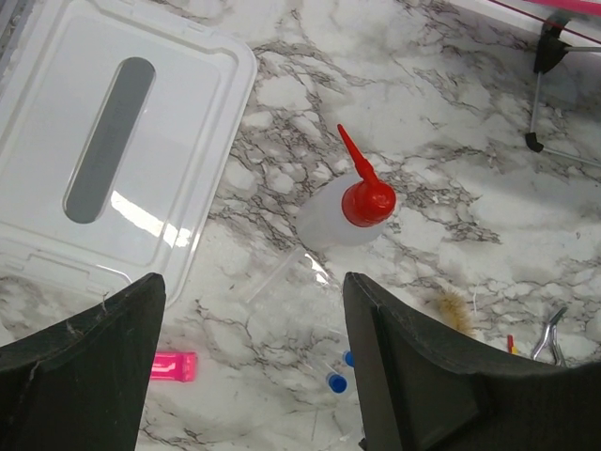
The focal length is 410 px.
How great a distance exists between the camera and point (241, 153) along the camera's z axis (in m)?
0.415

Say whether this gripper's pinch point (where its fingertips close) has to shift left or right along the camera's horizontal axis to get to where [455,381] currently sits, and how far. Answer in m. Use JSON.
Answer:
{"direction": "right", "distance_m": 0.040}

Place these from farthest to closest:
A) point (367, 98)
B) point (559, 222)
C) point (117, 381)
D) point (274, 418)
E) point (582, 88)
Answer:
1. point (582, 88)
2. point (559, 222)
3. point (367, 98)
4. point (274, 418)
5. point (117, 381)

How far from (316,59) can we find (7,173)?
0.327 meters

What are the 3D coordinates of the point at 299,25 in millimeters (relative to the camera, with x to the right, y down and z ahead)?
(-2, -219, 448)

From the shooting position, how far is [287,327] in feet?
1.317

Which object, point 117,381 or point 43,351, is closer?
point 43,351

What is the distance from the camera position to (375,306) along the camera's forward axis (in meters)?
0.108

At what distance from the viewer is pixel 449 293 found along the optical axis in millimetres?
442

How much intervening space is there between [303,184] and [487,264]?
0.224 meters

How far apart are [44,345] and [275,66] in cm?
40.8

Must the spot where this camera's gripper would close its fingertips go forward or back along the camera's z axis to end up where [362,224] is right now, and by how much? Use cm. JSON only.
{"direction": "forward", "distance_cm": 15.3}

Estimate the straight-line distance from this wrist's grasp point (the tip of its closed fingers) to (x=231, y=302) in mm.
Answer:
255

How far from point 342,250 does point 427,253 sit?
96 mm

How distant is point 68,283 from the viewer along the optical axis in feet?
1.147

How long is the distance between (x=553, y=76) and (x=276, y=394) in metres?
0.496

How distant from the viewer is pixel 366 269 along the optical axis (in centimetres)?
42.8

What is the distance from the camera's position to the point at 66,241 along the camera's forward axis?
0.352 meters

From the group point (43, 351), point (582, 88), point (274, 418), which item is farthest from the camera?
point (582, 88)

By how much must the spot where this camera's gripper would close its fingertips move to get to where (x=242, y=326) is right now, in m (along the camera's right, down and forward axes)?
(-0.040, 0.078, 0.244)

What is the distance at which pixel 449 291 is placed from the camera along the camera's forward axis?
1.457ft

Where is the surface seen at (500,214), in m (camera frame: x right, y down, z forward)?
(0.226, -0.012, 0.473)

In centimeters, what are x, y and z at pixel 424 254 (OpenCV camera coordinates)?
(13.3, 3.1, 44.5)

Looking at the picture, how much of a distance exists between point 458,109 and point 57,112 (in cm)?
42.4

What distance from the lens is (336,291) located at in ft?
1.370

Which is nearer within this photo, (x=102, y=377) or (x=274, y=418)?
(x=102, y=377)

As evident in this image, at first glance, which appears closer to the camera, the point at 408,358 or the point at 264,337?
the point at 408,358
